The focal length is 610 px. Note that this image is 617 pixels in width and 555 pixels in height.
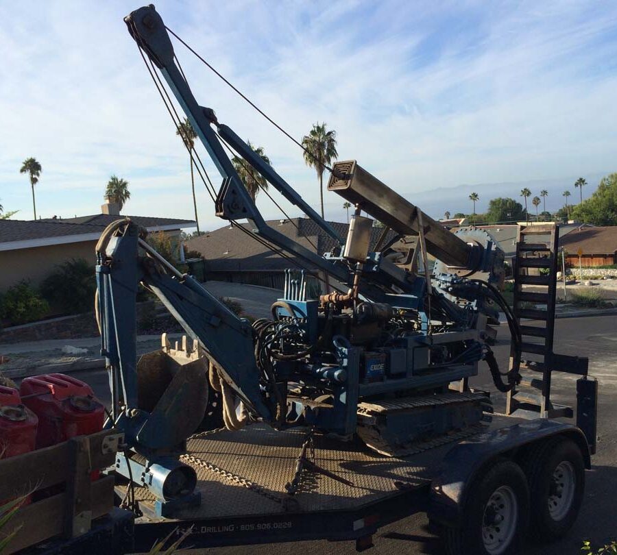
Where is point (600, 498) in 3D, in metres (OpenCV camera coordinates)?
(3.14, 2.38, 6.52)

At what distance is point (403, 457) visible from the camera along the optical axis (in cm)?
533

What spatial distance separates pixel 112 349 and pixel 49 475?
1190 millimetres

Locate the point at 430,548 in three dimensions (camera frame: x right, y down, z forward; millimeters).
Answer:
(1091, 2418, 5398)

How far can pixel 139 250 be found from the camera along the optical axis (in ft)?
14.3

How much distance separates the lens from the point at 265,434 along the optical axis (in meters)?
6.05

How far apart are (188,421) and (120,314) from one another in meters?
0.92

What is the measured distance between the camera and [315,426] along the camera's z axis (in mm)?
5160

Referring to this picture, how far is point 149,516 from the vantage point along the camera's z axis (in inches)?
156

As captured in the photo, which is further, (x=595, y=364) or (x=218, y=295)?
(x=218, y=295)

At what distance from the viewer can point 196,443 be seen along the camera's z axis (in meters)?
5.67

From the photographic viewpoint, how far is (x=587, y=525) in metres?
5.92

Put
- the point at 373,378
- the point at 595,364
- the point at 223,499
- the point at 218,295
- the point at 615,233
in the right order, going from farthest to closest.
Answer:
the point at 615,233, the point at 218,295, the point at 595,364, the point at 373,378, the point at 223,499

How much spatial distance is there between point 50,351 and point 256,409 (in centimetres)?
1322

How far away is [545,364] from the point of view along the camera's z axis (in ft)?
24.2

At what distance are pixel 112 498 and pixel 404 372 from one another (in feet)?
9.57

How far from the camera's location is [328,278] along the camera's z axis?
606cm

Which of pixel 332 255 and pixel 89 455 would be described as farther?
pixel 332 255

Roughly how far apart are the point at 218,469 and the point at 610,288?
123ft

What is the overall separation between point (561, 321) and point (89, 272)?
17547 mm

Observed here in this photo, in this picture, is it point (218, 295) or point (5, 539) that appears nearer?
point (5, 539)

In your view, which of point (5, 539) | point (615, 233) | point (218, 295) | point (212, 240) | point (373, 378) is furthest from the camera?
point (615, 233)

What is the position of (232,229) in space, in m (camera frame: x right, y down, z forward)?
(-4.98, -3.13, 39.81)
